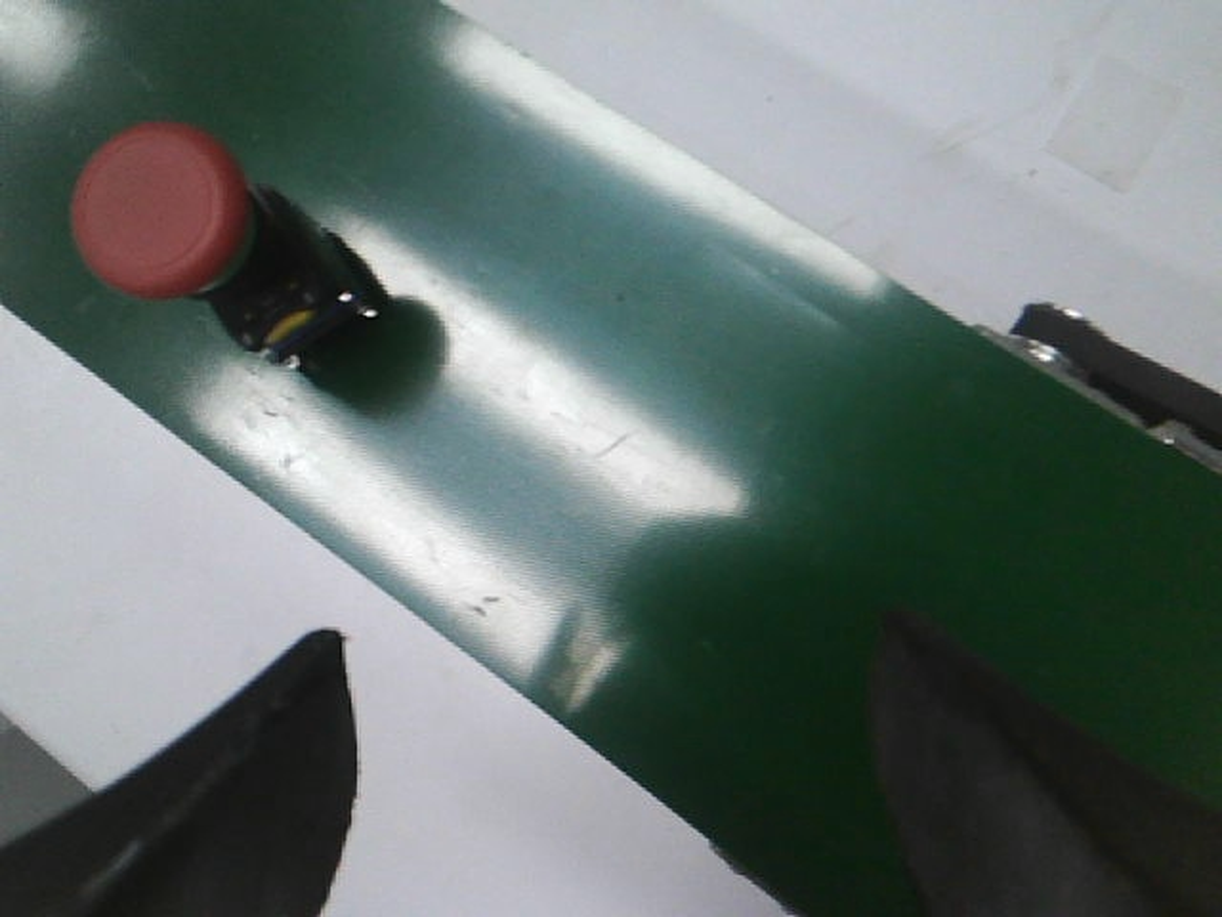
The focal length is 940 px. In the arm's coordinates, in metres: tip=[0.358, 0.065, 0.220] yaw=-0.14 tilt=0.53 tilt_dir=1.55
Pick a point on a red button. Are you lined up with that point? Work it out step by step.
Red button: at (159, 201)
Going straight down, the gripper lands at: (661, 643)
Offset right in the image ≈ -0.087 m
Offset up in the image ≈ 0.085 m
Image right, in the arm's axes = (cos(yaw), sin(yaw)) = (cos(-0.14), sin(-0.14)) = (0.990, -0.140)
Image up, in the arm's axes = (-sin(yaw), cos(yaw)) = (0.140, 0.990)
Move = offset right * image right + offset up * image up = -0.087 * (0.990, -0.140) + 0.085 * (0.140, 0.990) = (-0.074, 0.096) m
New position = tip + move = (0.358, 0.065) + (-0.074, 0.096) = (0.284, 0.161) m
Length of the move = sqrt((-0.074)^2 + 0.096^2) = 0.121 m
Lined up (within 0.02 m)? 0.121 >= 0.02, so no
